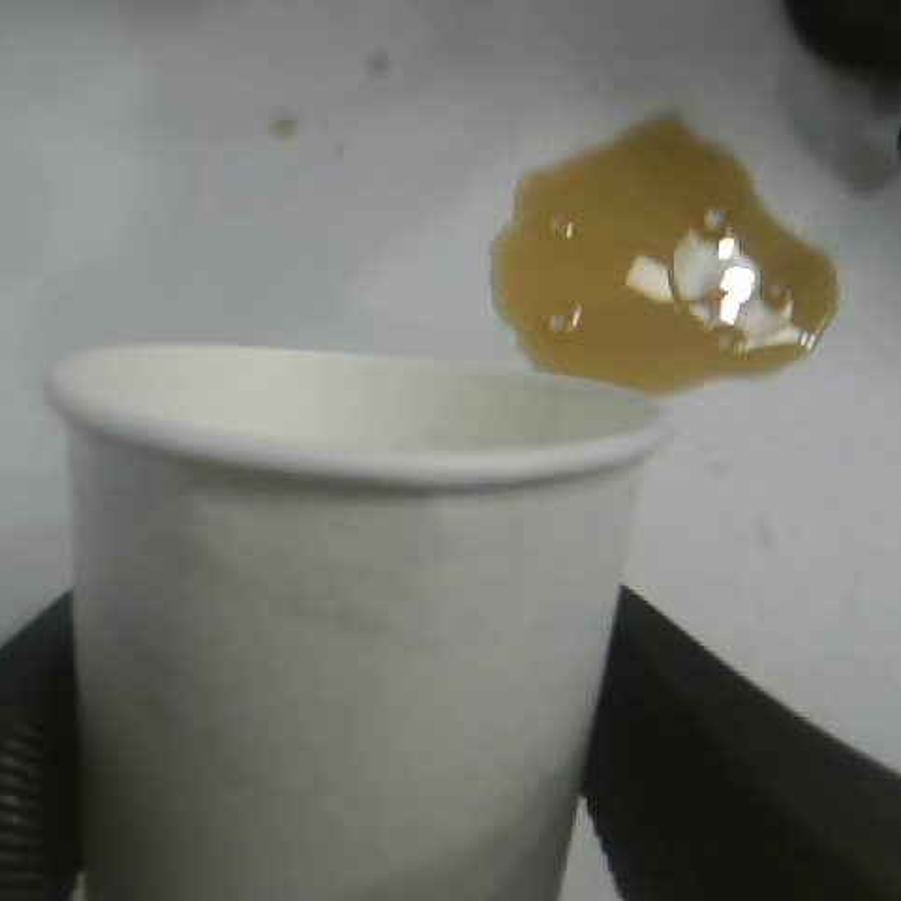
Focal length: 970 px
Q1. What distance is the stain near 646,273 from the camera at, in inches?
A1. Approx. 7.7 inches

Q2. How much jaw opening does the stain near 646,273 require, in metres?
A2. Approx. 0.059 metres

